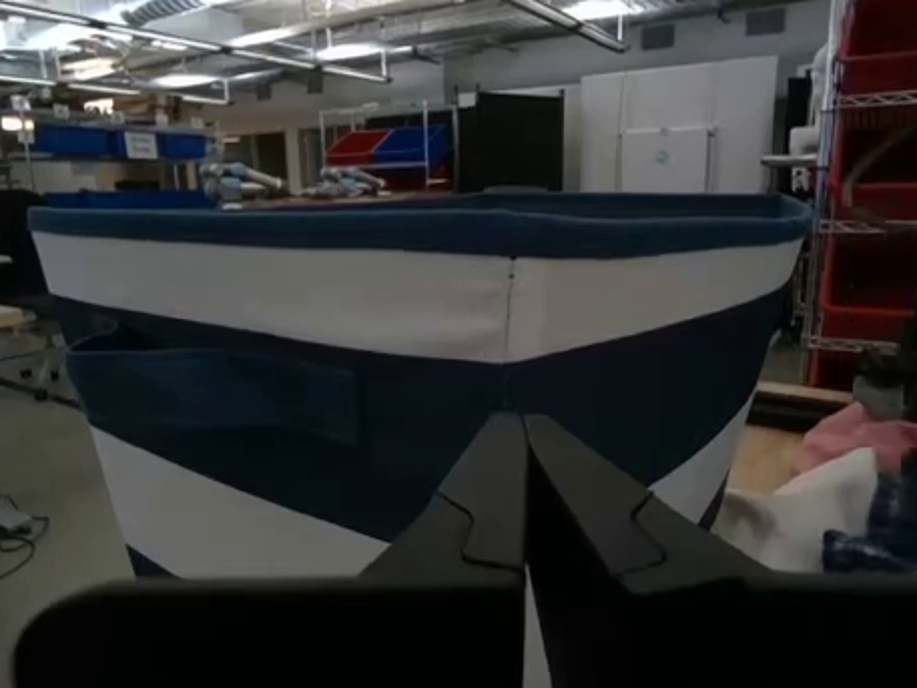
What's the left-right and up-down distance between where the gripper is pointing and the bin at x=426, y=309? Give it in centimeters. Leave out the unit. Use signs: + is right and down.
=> [-2.3, -0.2]
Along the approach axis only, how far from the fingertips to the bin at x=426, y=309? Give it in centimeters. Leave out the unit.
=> 6.8
